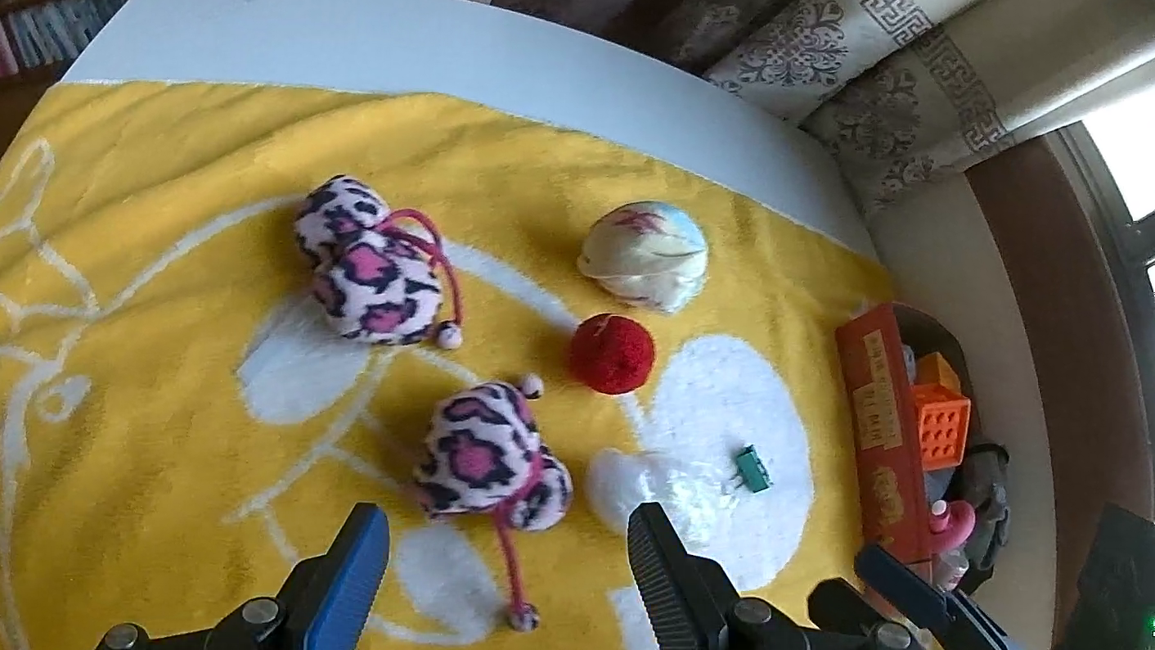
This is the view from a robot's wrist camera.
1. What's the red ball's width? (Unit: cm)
Somewhere near 3.9 centimeters.
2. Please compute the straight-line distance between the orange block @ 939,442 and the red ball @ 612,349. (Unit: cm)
Close to 27.8 centimeters.
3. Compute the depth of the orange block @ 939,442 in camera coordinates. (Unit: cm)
Somewhere near 26.7 centimeters.
